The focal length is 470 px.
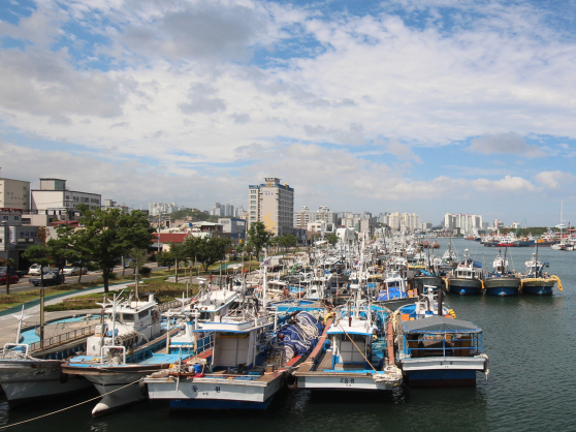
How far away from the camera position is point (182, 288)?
43635 mm

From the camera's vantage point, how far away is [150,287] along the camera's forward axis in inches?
1716

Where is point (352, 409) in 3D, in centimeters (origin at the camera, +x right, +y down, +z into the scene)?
(265, 799, 1944)

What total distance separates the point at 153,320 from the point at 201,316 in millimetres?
3332

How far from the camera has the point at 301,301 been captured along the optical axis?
3878cm

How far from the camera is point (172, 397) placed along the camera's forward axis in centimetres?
1732

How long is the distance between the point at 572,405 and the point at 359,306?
10.2 m

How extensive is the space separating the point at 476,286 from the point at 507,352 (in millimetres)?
26854

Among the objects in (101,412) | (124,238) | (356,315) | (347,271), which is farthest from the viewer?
(347,271)

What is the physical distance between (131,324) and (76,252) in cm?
2270

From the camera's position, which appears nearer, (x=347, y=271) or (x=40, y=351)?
(x=40, y=351)

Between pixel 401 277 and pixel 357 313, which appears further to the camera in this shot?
pixel 401 277

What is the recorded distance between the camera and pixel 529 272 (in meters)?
58.1

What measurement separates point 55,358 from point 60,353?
29 cm

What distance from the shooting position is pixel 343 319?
2123 cm

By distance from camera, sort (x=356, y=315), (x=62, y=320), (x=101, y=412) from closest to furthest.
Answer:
(x=101, y=412) < (x=356, y=315) < (x=62, y=320)

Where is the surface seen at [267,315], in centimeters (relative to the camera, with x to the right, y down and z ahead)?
(-98, 484, 2284)

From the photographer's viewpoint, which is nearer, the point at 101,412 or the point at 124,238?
the point at 101,412

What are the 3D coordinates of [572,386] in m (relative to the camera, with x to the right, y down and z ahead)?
(13.81, 8.26, 23.05)

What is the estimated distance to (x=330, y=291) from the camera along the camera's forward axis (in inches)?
1928

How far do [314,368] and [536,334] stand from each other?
22278 millimetres

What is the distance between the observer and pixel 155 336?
975 inches

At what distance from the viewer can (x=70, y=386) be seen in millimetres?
20169
